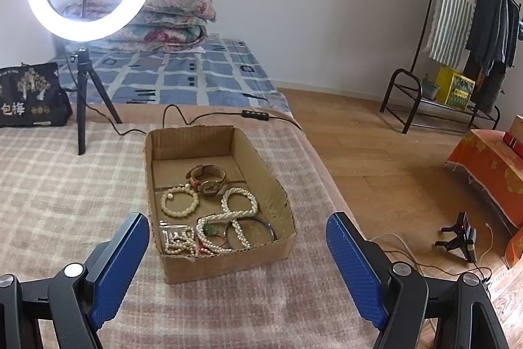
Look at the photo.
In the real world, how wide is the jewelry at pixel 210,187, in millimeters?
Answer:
Probably around 60 mm.
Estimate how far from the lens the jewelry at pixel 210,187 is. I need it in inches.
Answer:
I'd say 16 in.
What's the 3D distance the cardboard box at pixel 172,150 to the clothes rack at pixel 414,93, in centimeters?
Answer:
That's roughly 177 cm.
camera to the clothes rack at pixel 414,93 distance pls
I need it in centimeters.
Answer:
154 cm.
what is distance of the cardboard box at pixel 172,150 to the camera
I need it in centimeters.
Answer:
The cardboard box at pixel 172,150 sits about 47 cm away.
